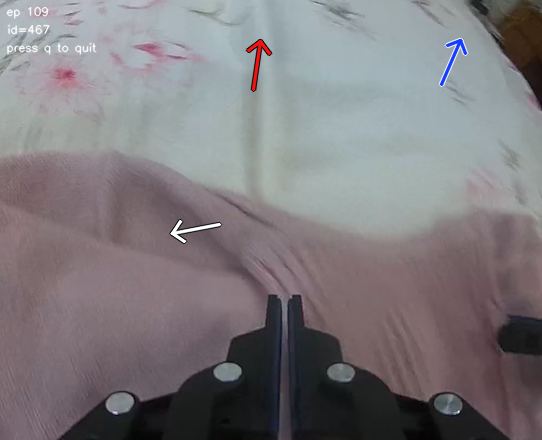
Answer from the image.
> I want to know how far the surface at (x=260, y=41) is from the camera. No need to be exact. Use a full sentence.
The camera is separated from the surface at (x=260, y=41) by 251 millimeters.
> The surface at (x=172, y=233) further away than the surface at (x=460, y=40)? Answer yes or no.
no
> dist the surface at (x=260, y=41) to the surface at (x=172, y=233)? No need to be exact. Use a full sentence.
The real-world distance between the surface at (x=260, y=41) and the surface at (x=172, y=233) is approximately 182 millimeters.
